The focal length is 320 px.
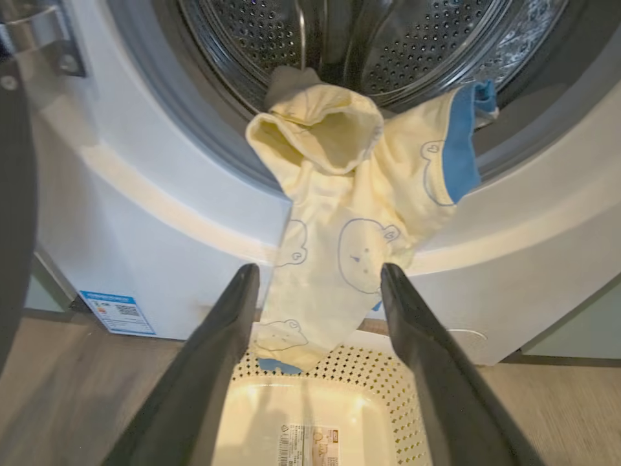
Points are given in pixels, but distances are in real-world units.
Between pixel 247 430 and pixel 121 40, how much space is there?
0.448 metres

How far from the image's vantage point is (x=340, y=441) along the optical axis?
426 mm

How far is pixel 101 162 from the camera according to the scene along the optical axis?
0.843 ft

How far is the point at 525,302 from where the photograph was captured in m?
0.355

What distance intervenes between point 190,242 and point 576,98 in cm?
33.2

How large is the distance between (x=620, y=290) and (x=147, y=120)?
1.647ft

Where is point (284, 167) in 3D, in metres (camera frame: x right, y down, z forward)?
(-0.020, -0.052, 0.251)

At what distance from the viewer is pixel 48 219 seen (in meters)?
0.305

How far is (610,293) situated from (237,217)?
41.7 centimetres

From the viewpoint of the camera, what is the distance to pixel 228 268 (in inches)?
13.23

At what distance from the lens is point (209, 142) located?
0.250 meters

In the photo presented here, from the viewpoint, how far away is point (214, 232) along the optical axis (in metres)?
0.310

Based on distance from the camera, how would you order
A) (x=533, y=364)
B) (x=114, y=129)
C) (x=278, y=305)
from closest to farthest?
(x=114, y=129), (x=278, y=305), (x=533, y=364)

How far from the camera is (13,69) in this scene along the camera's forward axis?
171 millimetres

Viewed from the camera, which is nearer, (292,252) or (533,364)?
(292,252)

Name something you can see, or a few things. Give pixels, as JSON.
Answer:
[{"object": "perforated steel drum", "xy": [413, 45]}]

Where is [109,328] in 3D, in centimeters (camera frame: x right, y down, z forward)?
(-29.7, 14.2, 47.5)
